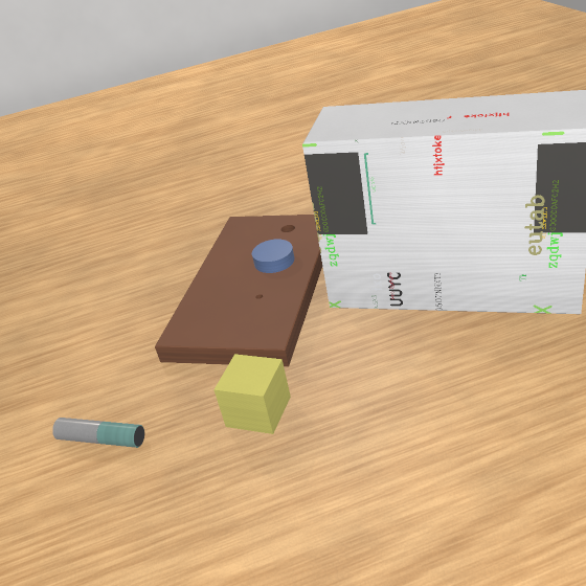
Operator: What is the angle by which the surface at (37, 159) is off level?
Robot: 0°.
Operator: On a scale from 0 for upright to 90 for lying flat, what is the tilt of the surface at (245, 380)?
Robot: 90°.
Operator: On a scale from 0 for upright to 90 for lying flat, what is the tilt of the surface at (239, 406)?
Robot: 0°.
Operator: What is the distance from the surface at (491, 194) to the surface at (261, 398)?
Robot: 0.14 meters.
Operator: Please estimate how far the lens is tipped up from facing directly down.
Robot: 55°.
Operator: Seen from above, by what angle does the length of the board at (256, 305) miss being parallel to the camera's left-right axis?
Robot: 77°.
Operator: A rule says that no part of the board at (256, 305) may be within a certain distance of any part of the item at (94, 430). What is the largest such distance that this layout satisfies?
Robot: 0.05 meters.
